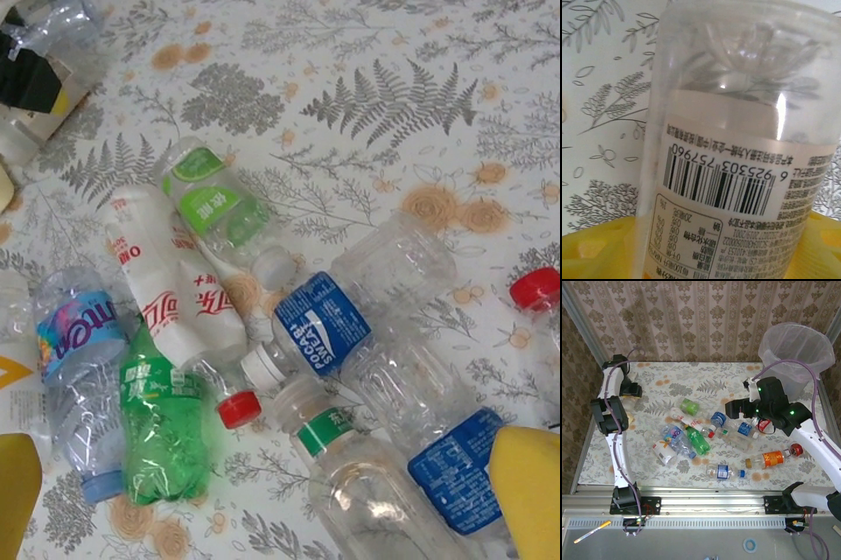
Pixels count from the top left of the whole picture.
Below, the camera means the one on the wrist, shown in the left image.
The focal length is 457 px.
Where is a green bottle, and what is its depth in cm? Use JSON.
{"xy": [157, 420], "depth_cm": 32.4}
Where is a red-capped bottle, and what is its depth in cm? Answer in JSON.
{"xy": [554, 315], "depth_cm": 29.9}
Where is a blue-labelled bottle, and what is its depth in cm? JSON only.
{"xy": [322, 327], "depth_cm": 30.0}
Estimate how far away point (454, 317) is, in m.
0.334
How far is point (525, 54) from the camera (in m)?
0.390
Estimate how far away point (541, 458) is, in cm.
7.9
